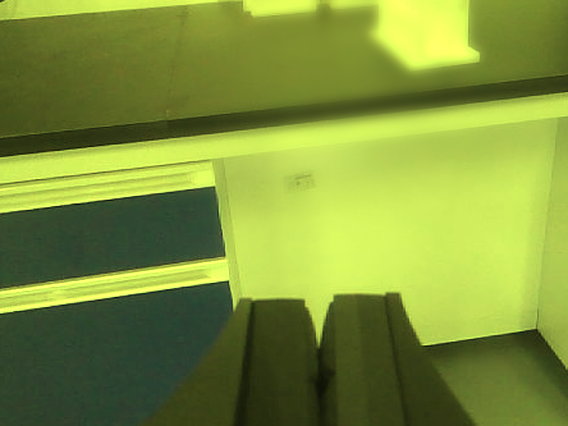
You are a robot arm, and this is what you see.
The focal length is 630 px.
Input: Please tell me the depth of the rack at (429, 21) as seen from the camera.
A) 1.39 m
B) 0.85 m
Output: B
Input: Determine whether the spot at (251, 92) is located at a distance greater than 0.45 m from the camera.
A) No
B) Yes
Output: B
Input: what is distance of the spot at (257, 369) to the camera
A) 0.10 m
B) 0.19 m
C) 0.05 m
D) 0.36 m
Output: A
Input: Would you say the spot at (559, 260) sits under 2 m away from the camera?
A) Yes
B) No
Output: A
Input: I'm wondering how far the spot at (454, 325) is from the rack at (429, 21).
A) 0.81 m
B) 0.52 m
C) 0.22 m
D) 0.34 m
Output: A
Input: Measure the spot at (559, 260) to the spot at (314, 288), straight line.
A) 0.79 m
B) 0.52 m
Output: B
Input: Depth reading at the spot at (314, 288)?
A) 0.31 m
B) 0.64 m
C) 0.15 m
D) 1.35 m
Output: D
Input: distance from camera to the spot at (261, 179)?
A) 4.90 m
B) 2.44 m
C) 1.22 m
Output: C
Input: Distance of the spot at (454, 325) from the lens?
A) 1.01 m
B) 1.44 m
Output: B
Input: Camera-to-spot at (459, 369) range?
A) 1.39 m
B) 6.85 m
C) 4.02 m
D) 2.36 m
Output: A
